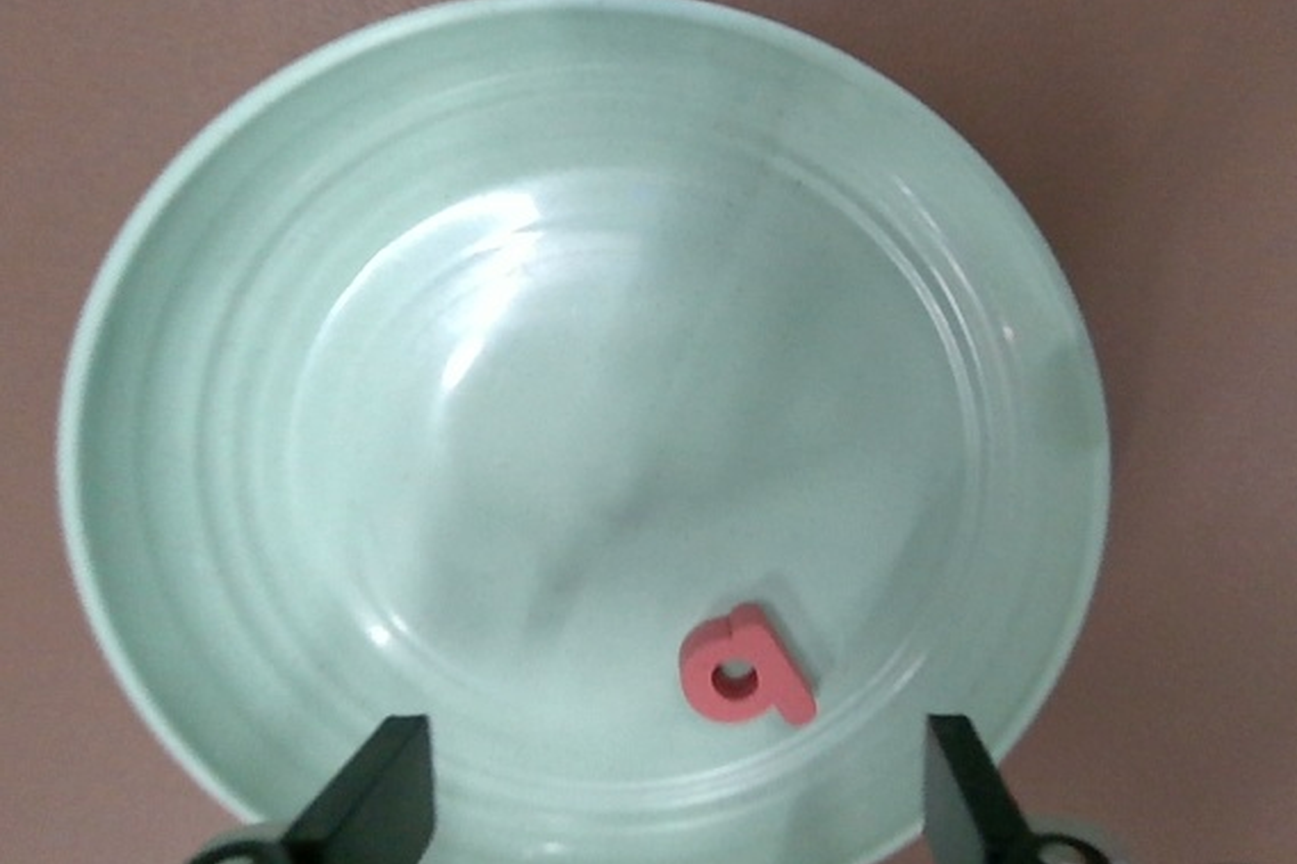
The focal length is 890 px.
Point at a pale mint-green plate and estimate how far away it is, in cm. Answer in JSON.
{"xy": [559, 327], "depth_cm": 17.7}
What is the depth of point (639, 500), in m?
0.190
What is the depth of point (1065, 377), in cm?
16.6
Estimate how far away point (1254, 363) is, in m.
0.195
